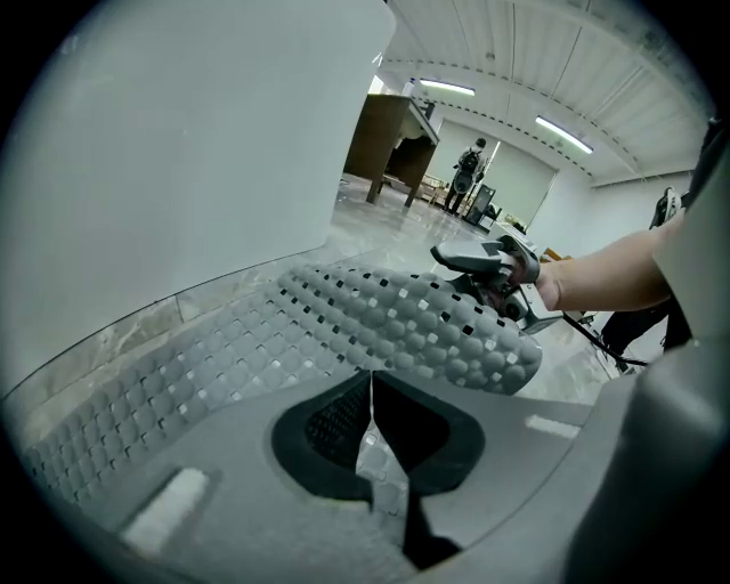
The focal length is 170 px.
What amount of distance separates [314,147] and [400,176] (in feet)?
5.831

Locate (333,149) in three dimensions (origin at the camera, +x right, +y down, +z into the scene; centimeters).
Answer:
(-7.0, -28.1, 28.9)

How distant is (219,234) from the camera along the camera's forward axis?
209 millimetres

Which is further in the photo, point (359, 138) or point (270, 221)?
point (359, 138)

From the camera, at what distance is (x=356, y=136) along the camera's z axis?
3.319 feet

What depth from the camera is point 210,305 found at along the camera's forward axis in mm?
203

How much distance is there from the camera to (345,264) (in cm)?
40.3

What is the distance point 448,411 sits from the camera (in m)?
0.062

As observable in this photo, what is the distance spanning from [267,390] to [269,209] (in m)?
0.279

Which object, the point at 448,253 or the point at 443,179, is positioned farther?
the point at 443,179

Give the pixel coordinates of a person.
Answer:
(469, 167)

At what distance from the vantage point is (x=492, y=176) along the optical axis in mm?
3513

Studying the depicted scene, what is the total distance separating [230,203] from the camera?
0.199 meters

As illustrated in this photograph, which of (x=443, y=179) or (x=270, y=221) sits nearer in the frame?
(x=270, y=221)

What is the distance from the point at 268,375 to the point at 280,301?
0.116m

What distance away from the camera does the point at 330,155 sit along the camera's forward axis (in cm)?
29.2

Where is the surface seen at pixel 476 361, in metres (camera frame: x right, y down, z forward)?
(0.107, 0.072, 0.147)

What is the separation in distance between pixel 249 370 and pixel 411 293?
207 millimetres
